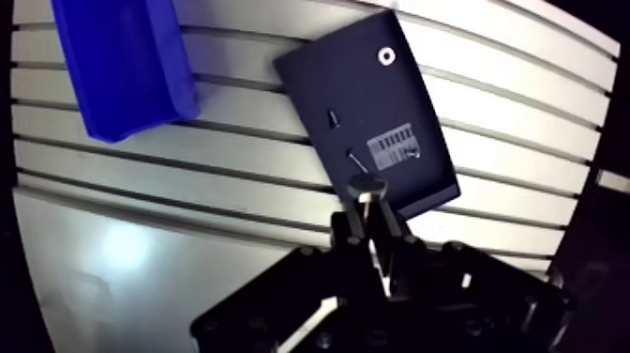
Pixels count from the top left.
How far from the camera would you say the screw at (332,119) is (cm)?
35.8cm
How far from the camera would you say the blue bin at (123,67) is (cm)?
34.7cm
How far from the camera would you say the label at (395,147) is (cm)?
37.2cm
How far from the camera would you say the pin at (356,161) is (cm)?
37.4cm
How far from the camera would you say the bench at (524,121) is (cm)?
36.3cm
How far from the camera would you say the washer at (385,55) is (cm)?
33.9cm
